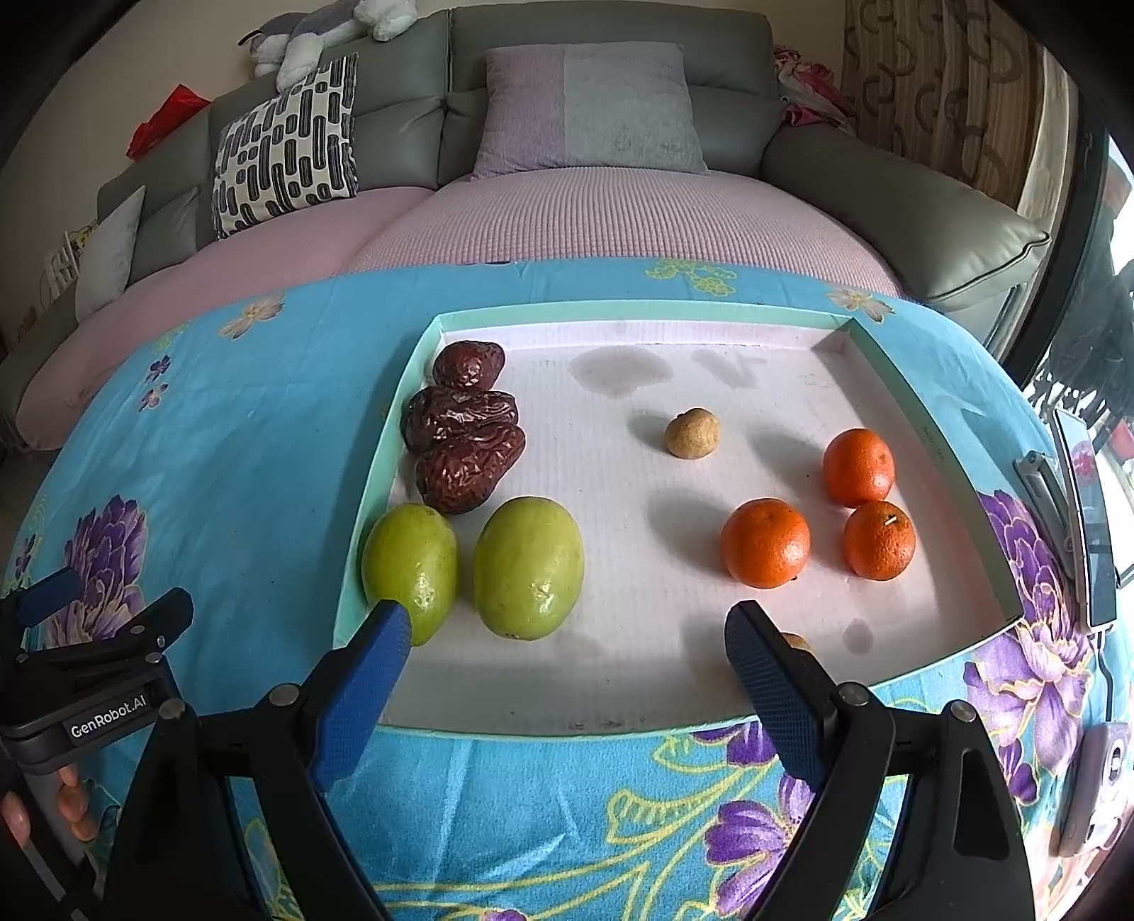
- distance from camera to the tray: 24.1 centimetres
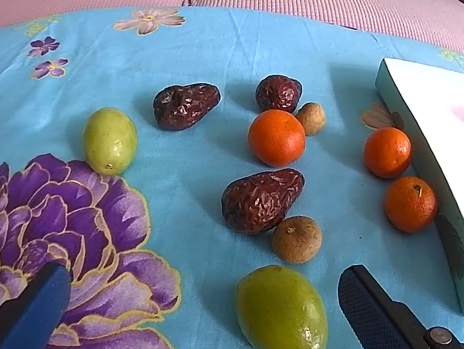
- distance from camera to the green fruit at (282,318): 11.9 centimetres
